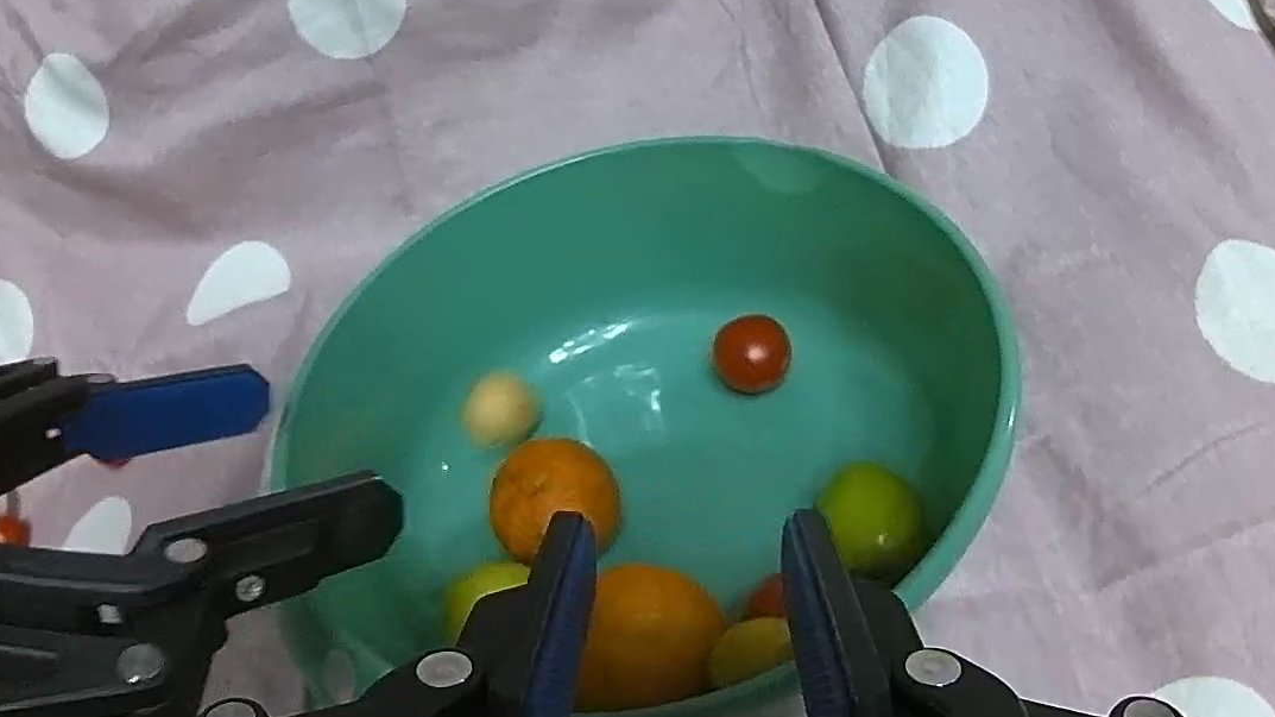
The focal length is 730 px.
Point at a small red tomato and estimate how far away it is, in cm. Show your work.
Location: (748, 350)
Edge pixels: (752, 315), (752, 394)
Size in the image = 394 - 315 = 79 px
True size ≈ 2.8 cm
Distance from the camera = focal length · true size / size in the image = 730 · 2.8 / 79 = 25.9 cm
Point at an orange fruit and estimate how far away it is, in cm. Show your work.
Location: (543, 479)
Edge pixels: (488, 508), (619, 487)
Size in the image = √((619 - 488)² + (508 - 487)²) = 133 px
True size ≈ 4.1 cm
Distance from the camera = focal length · true size / size in the image = 730 · 4.1 / 133 = 22.5 cm
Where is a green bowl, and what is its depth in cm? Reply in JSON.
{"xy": [595, 275], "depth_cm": 28.1}
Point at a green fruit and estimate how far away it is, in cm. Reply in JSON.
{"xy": [873, 511], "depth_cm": 19.3}
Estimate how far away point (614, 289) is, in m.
0.285
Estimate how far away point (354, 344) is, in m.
0.223
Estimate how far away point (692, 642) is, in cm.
17.1
